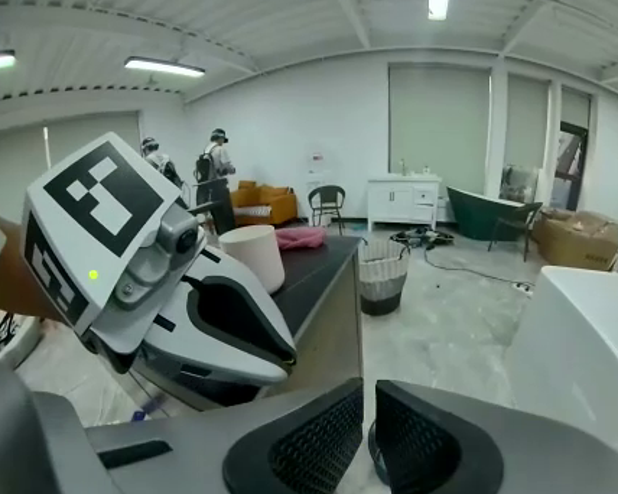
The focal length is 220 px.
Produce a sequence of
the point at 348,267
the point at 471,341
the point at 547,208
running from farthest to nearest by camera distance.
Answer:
the point at 547,208
the point at 471,341
the point at 348,267

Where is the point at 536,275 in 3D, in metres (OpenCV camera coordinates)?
(2.201, 0.217, 1.404)

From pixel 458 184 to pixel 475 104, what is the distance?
1298 mm

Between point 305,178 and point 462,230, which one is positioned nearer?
point 462,230

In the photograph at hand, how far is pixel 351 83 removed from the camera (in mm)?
3041

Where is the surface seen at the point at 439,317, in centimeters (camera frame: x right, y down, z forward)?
(86.1, 46.5, 123.3)

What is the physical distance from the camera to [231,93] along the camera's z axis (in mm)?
3813

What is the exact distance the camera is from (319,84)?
3219mm

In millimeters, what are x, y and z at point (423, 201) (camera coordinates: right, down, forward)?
(1534, -664, 2707)

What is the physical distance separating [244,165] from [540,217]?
4.962 m

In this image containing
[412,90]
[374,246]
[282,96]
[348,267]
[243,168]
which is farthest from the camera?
[243,168]

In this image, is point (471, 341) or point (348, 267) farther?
point (471, 341)

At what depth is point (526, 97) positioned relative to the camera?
1.995 metres

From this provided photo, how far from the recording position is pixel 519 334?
0.670m

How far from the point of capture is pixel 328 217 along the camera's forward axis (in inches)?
147.37

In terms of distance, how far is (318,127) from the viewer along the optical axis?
347.4 centimetres

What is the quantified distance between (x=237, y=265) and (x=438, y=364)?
1.170 m

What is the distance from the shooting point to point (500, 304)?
1.185m

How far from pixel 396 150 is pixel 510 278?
2541mm

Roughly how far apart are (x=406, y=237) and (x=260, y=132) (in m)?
3.143

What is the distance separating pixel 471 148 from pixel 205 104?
16.127 ft

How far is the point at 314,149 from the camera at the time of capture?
11.876 ft

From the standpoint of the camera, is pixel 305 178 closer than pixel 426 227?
No
